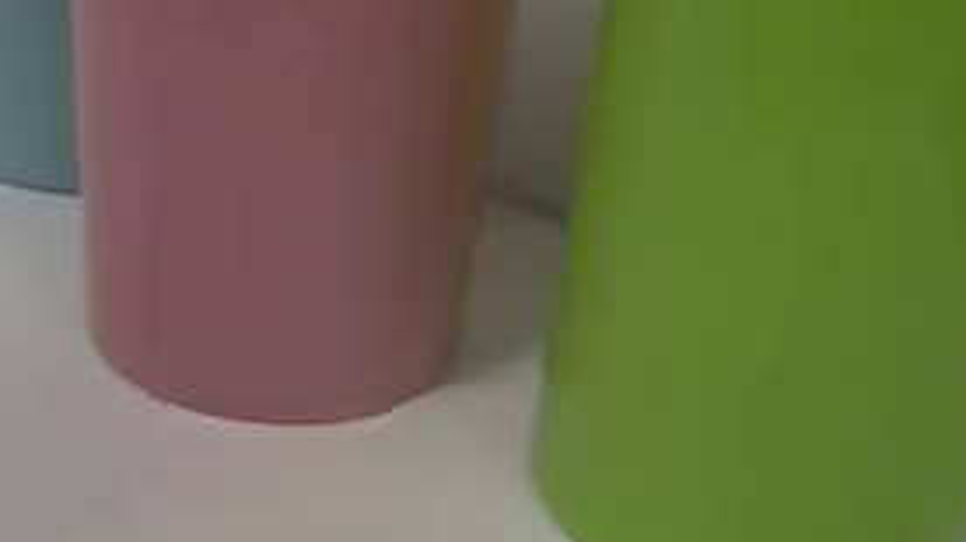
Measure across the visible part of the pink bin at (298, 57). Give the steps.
Actual size ≈ 14.3 cm
Endpoints: (76, 28), (496, 83)
Size in pixels = √((496 - 76)² + (83 - 28)²) = 424 px
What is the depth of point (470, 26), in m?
0.446
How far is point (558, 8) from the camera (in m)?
0.617
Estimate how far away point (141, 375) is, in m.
0.513
